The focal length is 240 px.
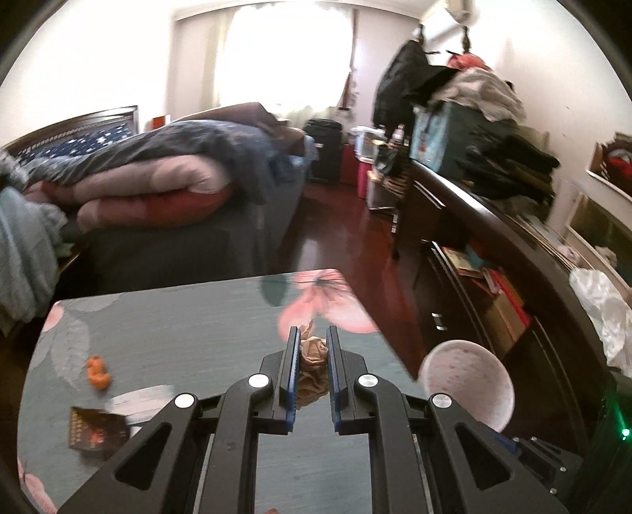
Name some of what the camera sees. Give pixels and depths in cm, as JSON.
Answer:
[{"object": "crumpled brown paper wad", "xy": [312, 352], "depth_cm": 11.5}, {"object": "dark cabinet", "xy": [493, 253], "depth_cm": 51.8}, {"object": "bed", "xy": [158, 189], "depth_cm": 45.6}]

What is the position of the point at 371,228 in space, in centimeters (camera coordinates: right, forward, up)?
(46.8, 185.2, 34.2)

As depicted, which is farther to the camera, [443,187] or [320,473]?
[443,187]

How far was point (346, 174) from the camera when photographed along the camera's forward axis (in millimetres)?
2620

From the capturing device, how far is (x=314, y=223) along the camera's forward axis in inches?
71.53

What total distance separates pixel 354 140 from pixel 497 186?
2.244 metres

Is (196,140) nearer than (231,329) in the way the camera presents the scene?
No

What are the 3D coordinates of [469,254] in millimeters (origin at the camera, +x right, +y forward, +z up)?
(655, 851, 74)

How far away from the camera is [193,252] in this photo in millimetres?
536

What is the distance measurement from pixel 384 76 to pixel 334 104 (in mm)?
1413

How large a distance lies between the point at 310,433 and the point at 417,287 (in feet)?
3.248

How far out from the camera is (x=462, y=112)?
0.670m

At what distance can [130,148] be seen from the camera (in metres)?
0.439

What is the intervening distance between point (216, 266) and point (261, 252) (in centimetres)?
23.7

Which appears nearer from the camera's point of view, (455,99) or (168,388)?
(168,388)

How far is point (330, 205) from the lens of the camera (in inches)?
85.28

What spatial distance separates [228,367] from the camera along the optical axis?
256 mm

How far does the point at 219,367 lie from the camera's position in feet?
0.834
